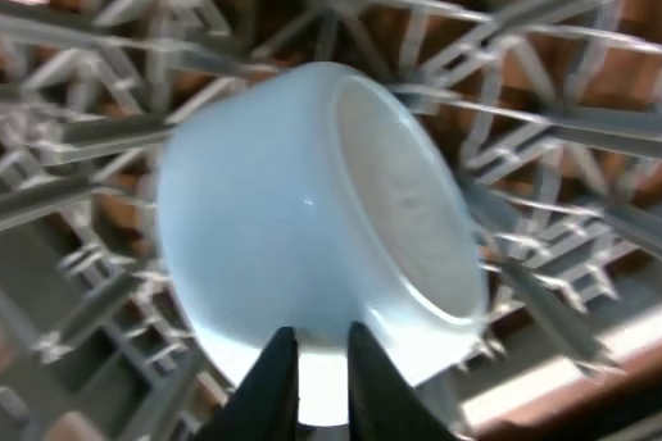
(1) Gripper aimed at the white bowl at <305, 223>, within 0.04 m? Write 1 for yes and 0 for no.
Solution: 1
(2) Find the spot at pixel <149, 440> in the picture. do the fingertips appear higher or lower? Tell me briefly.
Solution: The fingertips are higher in the picture.
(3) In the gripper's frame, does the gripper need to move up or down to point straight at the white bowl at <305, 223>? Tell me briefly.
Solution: Shift up.
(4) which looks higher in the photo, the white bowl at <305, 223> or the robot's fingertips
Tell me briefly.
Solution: In the photo, the white bowl at <305, 223> appears higher than the robot's fingertips.
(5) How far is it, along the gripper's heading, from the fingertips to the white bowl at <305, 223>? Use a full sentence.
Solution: The approach-axis offset between the TCP and the white bowl at <305, 223> is 1.4 cm.
